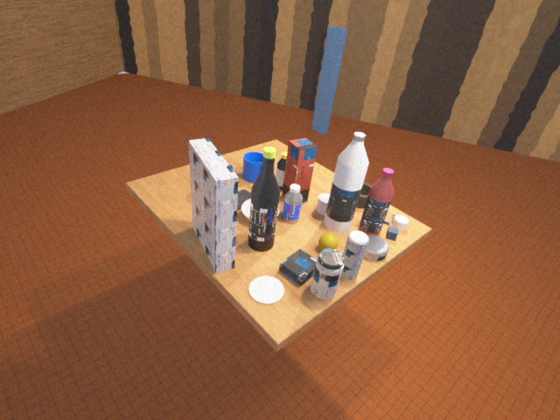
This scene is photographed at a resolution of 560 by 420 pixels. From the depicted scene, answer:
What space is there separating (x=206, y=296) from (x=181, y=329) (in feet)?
0.75

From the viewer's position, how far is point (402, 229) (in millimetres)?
1142

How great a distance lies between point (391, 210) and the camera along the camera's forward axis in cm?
123.8

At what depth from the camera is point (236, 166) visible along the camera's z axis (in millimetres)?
1374

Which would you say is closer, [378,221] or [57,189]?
[378,221]

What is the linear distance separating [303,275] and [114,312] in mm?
1280

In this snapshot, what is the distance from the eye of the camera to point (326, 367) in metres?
1.64

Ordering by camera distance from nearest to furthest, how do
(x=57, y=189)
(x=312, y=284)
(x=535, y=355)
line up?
(x=312, y=284) → (x=535, y=355) → (x=57, y=189)

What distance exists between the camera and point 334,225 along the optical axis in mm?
1095

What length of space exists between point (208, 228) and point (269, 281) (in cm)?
20.6

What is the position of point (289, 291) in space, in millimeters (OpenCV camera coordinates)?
(23, 207, 889)

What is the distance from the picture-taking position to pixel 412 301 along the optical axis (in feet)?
6.63

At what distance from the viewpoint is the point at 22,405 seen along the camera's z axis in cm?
137.7

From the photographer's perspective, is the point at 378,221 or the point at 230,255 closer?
the point at 230,255

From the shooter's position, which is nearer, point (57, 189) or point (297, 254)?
point (297, 254)

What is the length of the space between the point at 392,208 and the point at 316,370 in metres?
0.86

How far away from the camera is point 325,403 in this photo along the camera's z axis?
4.931 feet

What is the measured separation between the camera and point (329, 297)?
0.87 metres

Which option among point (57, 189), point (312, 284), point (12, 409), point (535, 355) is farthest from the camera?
point (57, 189)

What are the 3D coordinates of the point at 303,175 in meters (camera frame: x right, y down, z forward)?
(0.075, -0.112, 1.143)

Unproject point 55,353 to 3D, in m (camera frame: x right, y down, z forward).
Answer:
(-0.994, 0.634, 1.560)

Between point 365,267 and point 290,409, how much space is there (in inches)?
33.37

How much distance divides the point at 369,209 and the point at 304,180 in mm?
235
